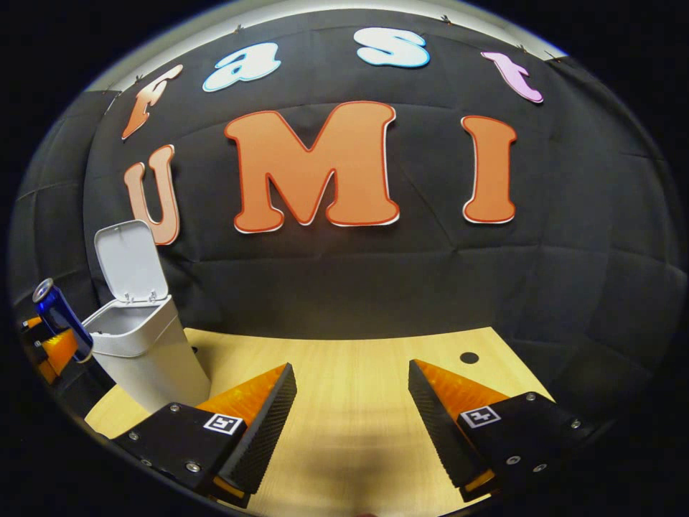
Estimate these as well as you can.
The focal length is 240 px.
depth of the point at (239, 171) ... 18in
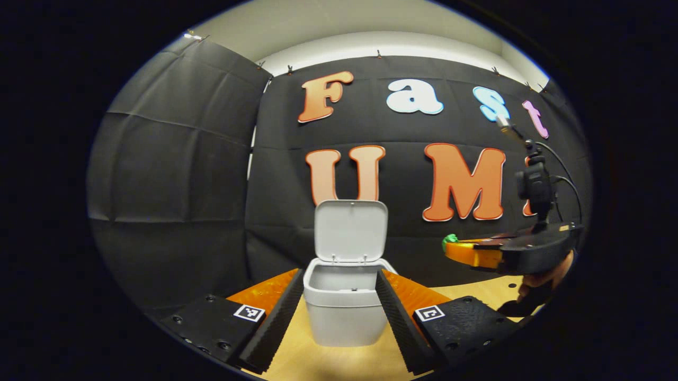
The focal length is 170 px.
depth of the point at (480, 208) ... 20in
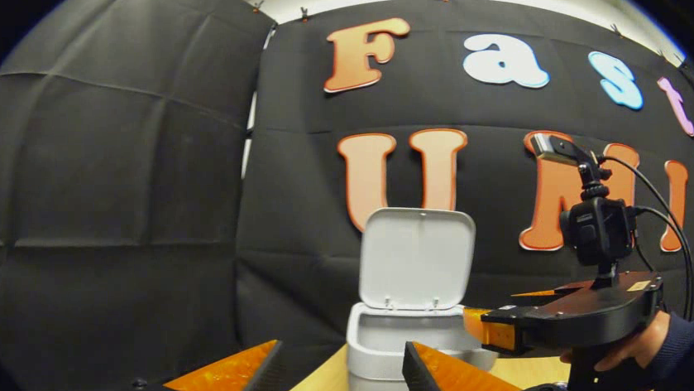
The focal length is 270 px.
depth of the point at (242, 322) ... 29in
